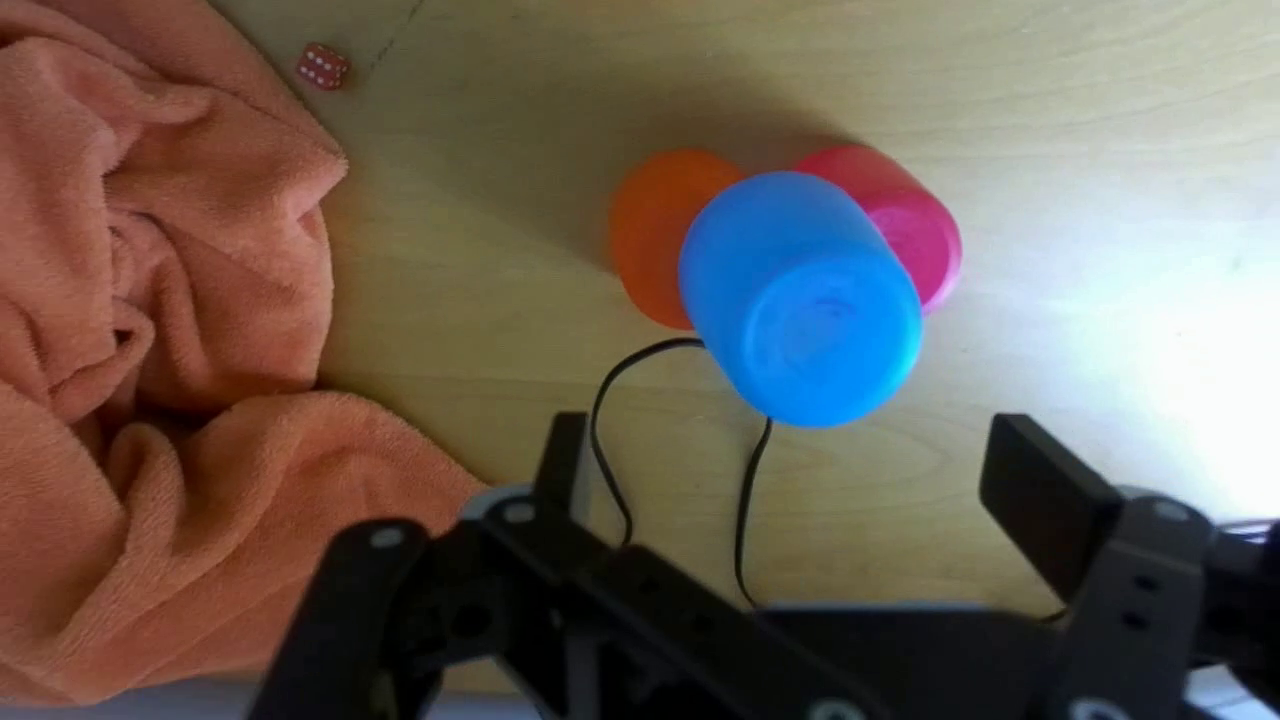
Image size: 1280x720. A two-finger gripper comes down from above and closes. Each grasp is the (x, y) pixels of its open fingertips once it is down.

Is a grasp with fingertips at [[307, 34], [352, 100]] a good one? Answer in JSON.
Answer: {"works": true}

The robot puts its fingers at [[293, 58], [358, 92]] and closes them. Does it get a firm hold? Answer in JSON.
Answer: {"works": true}

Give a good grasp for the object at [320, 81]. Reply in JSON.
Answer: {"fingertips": [[289, 47], [369, 86]]}

